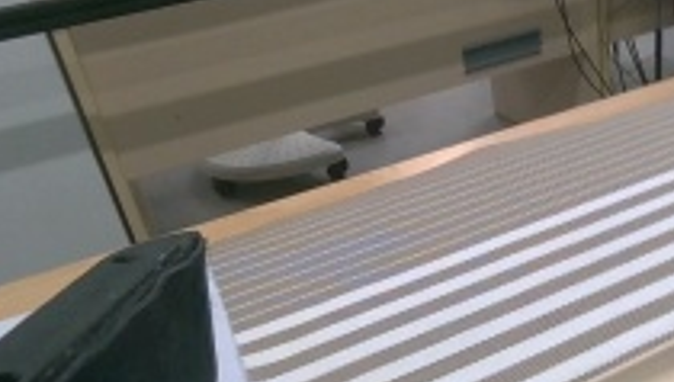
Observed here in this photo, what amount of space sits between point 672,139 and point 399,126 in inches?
72.85

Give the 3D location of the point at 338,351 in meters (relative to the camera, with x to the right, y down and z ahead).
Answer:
(0.002, 0.076, 0.328)

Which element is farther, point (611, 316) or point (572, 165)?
point (572, 165)

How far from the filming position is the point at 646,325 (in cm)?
29.4

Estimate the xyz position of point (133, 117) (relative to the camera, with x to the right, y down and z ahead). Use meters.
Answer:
(-0.385, -0.141, 1.426)

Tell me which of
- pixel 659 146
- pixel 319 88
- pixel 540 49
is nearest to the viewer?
pixel 659 146

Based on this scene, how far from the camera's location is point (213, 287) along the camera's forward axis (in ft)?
1.35

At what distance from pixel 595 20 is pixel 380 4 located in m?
0.57

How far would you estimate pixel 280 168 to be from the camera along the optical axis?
1975 millimetres

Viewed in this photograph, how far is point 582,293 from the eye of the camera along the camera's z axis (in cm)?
32.6

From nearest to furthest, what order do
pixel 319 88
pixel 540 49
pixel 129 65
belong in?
pixel 129 65
pixel 319 88
pixel 540 49

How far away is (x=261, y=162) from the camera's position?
2004 mm

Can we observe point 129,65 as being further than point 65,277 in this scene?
Yes

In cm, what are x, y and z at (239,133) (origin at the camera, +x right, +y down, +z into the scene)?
(-19.7, -11.9, 150.3)

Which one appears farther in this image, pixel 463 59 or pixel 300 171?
pixel 300 171

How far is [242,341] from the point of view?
0.35m

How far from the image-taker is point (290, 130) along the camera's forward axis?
5.040 ft

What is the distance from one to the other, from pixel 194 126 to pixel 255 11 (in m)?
0.26

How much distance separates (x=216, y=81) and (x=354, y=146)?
82.5 centimetres

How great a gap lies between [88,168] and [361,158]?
0.90 metres

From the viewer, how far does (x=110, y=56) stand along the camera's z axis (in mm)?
1372

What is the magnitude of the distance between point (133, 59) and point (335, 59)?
395mm

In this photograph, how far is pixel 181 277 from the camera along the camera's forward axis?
9.0 cm
